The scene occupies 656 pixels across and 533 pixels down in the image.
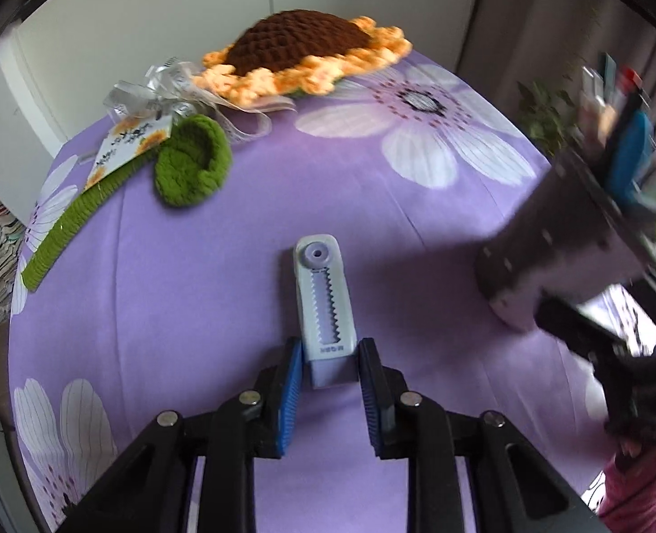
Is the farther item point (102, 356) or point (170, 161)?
point (170, 161)

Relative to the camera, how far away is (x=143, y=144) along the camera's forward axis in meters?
0.158

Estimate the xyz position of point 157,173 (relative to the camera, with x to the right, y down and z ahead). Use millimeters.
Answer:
(-131, -73, 174)

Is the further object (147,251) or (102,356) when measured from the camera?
(147,251)

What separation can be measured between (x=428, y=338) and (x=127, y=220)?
22.1 cm

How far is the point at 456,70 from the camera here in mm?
647

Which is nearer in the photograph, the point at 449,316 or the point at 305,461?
the point at 305,461

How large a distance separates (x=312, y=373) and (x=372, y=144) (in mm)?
172

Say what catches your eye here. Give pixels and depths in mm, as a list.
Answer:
- crocheted sunflower (304, 51): 164 mm
- purple flowered tablecloth (223, 299): 142 mm
- green leaf (193, 167): 169 mm
- pale grey-blue utility knife (324, 307): 128 mm

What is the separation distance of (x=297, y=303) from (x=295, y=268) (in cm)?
1.7

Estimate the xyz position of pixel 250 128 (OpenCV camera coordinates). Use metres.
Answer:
(-0.062, -0.110, 0.193)

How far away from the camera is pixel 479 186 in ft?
0.606

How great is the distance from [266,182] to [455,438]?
0.583 feet

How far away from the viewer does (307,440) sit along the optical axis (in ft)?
0.363

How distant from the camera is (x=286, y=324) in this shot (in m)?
0.136

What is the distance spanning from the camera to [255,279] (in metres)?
0.147

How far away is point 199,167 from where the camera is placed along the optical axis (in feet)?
0.549

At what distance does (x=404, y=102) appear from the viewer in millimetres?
234
